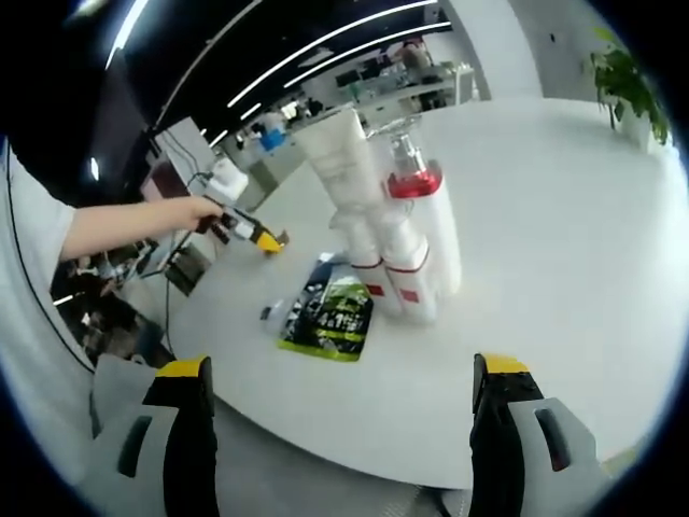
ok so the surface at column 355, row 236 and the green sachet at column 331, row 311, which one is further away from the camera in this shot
Looks like the green sachet at column 331, row 311.
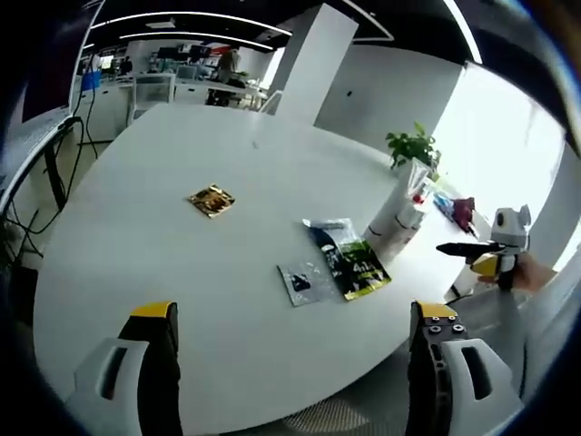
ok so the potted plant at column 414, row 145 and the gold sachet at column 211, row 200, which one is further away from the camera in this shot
Looks like the potted plant.
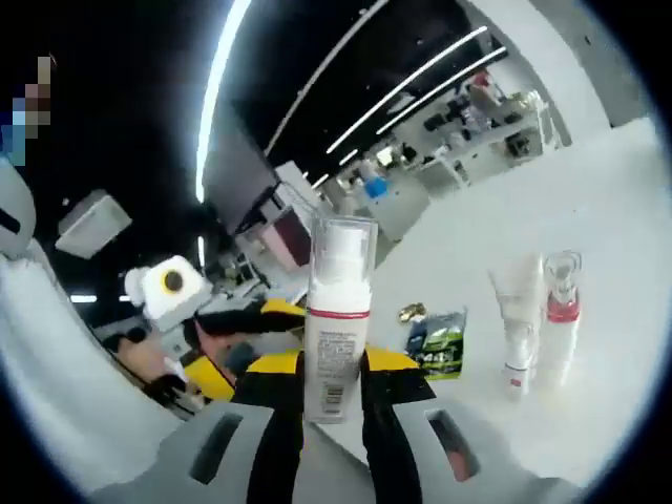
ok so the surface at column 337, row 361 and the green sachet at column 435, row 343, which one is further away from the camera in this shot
Looks like the green sachet at column 435, row 343.
